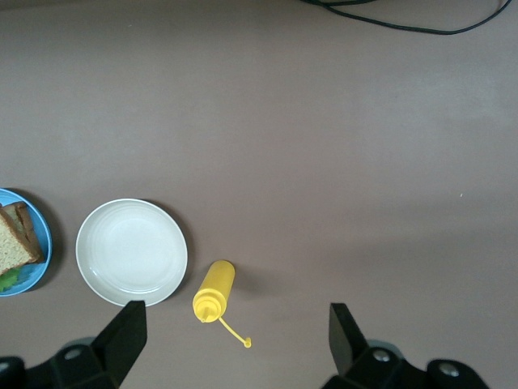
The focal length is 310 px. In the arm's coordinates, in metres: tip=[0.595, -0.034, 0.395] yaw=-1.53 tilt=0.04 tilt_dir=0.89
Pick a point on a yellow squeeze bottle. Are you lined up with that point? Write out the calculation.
Yellow squeeze bottle: pixel (209, 301)
Where the gripper would land: (259, 209)
Error right in the picture ≈ -0.066 m
Error up in the picture ≈ -0.107 m
Picture right, in the arm's axes = (cos(yaw), sin(yaw)) = (cos(-1.53), sin(-1.53)) = (0.041, -0.999)
Picture up, in the arm's axes = (-sin(yaw), cos(yaw)) = (0.999, 0.041)
Move = error right × picture right + error up × picture up = -0.066 × (0.041, -0.999) + (-0.107) × (0.999, 0.041) = (-0.110, 0.062) m
New position = tip + move = (0.595, -0.034) + (-0.110, 0.062) = (0.485, 0.028) m
Distance to move = √((-0.110)² + 0.062²) = 0.126 m
Lined up (within 0.02 m)? 0.126 ≥ 0.02, so no
